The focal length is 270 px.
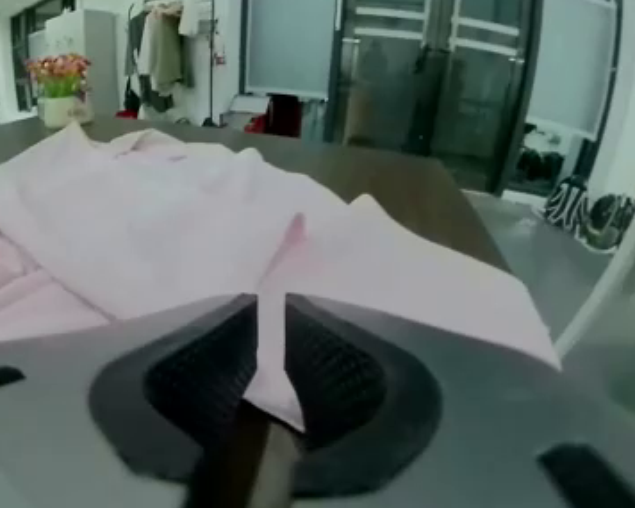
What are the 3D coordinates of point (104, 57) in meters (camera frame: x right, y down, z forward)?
(-2.288, -1.971, 1.778)

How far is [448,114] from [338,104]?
964 millimetres

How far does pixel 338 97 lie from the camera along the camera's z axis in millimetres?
2075

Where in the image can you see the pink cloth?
(272,371)

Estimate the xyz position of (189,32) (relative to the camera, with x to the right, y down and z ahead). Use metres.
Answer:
(-0.990, -1.711, 1.476)

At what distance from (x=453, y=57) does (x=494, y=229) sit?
136.3cm

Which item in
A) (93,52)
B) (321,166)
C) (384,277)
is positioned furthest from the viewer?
(93,52)

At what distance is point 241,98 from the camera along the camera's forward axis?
1997 millimetres

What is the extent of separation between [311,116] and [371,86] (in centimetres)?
64.4

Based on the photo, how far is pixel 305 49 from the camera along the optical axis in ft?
6.237

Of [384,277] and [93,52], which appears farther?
[93,52]

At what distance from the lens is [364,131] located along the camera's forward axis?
2.232m

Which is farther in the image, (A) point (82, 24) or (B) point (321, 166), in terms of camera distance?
(A) point (82, 24)

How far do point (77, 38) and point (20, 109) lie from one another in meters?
4.293

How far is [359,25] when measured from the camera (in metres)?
1.681

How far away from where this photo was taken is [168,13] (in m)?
1.282

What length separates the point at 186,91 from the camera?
79.83 inches

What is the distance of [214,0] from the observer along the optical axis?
4.795 feet
